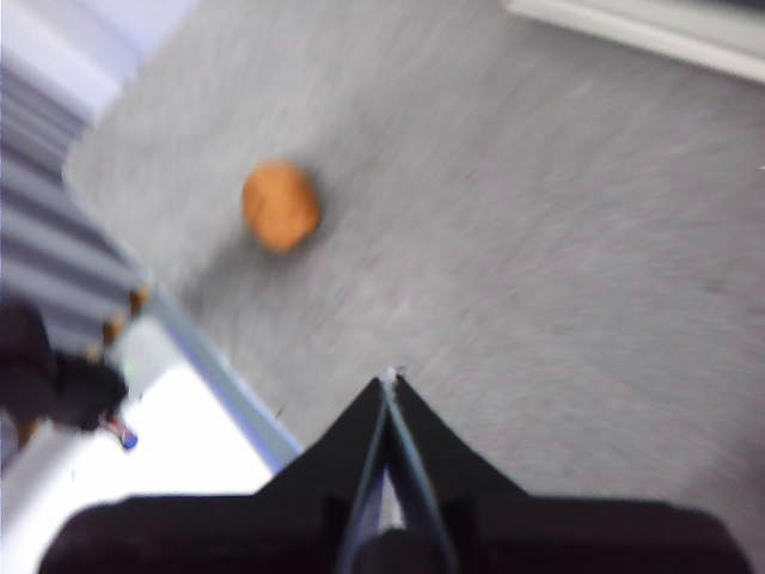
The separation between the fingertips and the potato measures 350 millimeters.
